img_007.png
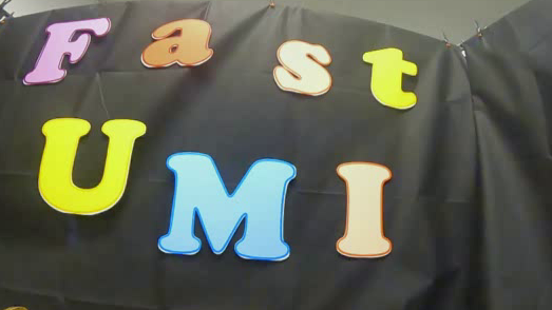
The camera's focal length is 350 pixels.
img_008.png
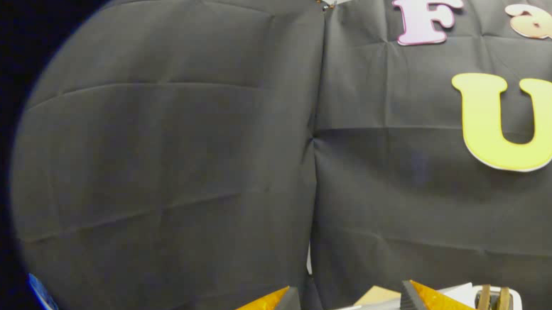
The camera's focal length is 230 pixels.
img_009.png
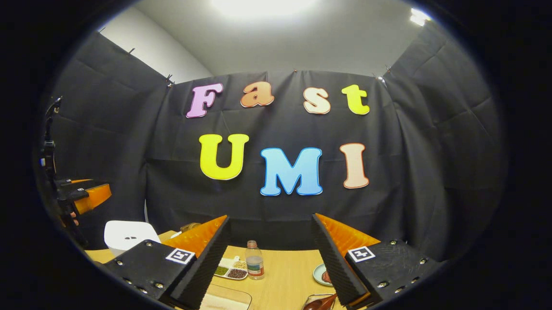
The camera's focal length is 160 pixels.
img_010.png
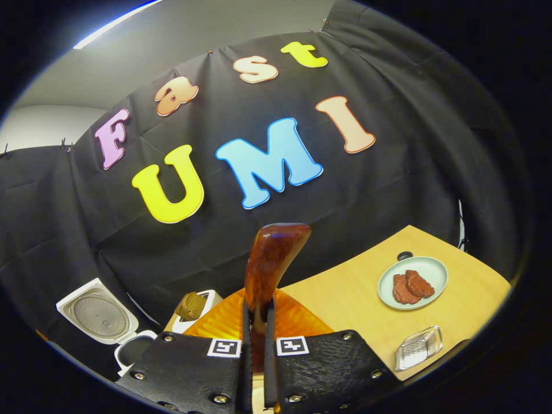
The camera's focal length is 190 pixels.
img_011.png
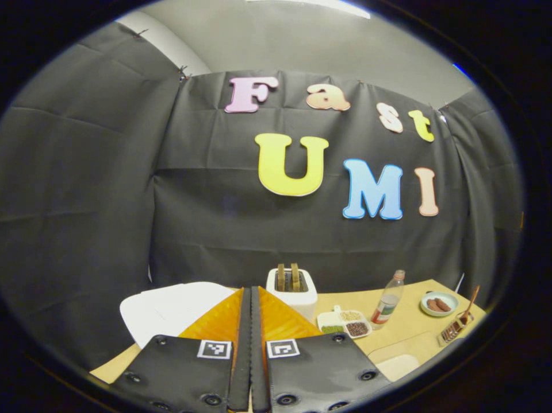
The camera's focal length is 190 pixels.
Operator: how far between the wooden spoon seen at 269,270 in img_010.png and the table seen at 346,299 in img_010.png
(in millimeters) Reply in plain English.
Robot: Somewhere around 506 mm.
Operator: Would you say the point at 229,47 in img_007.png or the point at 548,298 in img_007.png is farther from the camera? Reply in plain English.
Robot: The point at 229,47 in img_007.png is more distant.
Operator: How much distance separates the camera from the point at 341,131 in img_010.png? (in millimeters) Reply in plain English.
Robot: Maybe 677 mm.
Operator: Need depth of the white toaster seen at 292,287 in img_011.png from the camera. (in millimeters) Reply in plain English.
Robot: 458 mm, roughly.
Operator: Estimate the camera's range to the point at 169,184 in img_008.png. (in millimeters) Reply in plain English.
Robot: About 551 mm.
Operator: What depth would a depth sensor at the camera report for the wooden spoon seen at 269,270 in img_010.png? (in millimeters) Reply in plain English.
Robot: The camera is 92 mm from the wooden spoon seen at 269,270 in img_010.png.
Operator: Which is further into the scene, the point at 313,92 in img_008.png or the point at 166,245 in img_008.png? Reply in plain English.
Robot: Probably the point at 313,92 in img_008.png.
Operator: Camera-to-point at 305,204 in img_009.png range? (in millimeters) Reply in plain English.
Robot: The camera is 819 mm from the point at 305,204 in img_009.png.
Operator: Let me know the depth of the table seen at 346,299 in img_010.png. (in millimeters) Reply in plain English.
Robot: I'd estimate 459 mm.
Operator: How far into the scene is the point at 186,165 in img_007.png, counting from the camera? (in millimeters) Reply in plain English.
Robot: About 903 mm from the camera.
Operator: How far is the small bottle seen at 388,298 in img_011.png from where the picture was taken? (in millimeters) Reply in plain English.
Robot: Depth: 368 mm.
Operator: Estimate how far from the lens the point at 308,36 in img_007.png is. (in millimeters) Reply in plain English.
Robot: Looks like 1128 mm.
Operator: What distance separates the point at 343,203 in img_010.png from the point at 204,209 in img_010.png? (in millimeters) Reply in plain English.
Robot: Looks like 567 mm.
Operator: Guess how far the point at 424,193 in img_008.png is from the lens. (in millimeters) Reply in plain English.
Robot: I'd estimate 471 mm.
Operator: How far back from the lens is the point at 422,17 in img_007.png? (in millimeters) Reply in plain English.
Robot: It's 1702 mm away.
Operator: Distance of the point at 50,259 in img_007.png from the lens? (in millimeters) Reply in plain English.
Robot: 756 mm or so.
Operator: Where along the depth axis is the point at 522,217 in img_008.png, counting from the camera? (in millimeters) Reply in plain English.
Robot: Roughly 268 mm.
